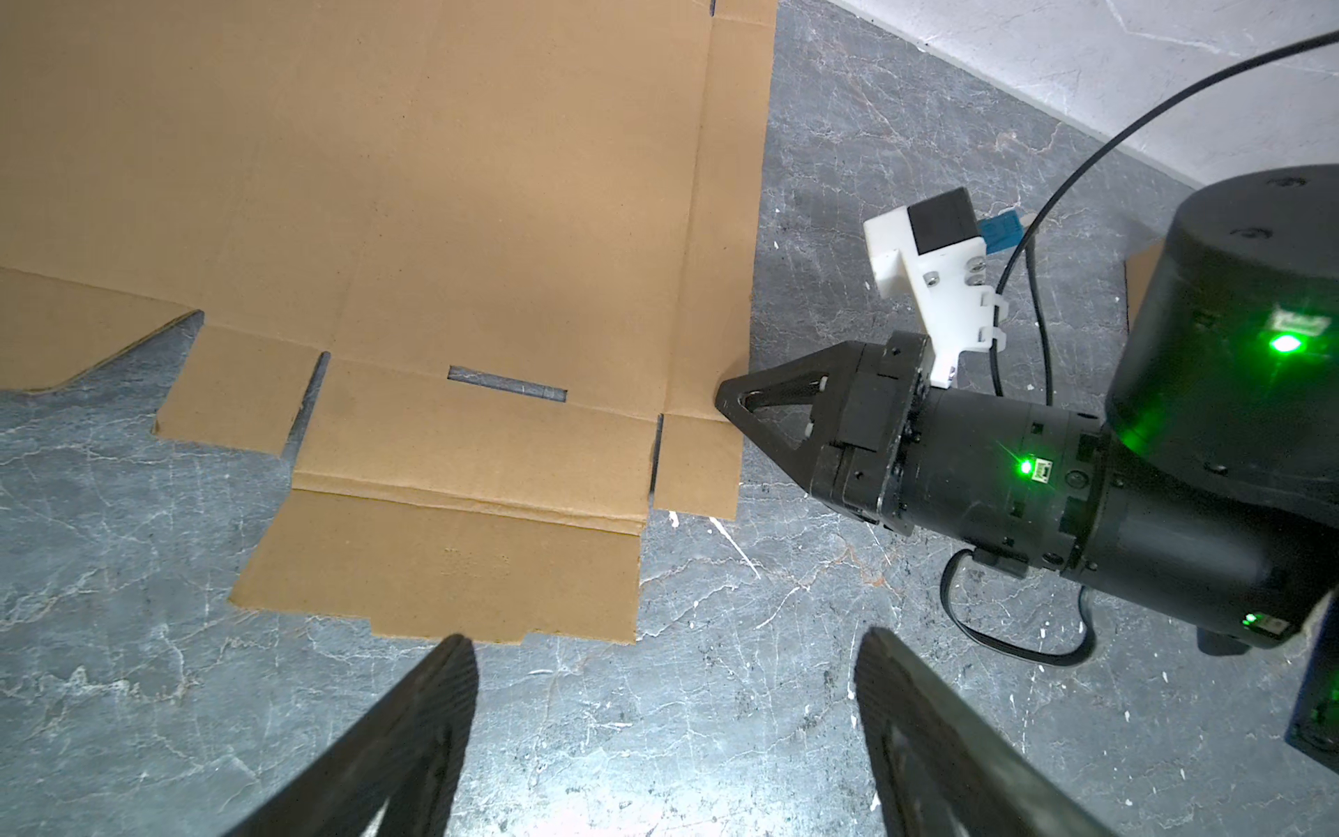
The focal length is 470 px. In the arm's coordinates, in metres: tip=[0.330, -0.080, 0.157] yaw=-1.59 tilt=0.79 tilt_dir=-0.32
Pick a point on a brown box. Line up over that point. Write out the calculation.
Brown box: at (420, 187)
Spot straight below the gripper: (578, 593)
Offset right in the image: about -0.092 m
Offset up in the image: about 0.188 m
Image right, in the arm's axes = (cos(yaw), sin(yaw)) = (cos(-1.59), sin(-1.59)) = (-0.019, -1.000)
Image up, in the arm's axes = (-sin(yaw), cos(yaw)) = (1.000, -0.019)
Move = offset right * image right + offset up * image up = -0.092 * (-0.019, -1.000) + 0.188 * (1.000, -0.019) = (0.190, 0.088) m
New position = tip + move = (0.330, -0.080) + (0.190, 0.088) = (0.520, 0.008) m
Distance to move = sqrt(0.190^2 + 0.088^2) = 0.209 m
Lined up before the move (within 0.02 m)? 0.209 >= 0.02, so no
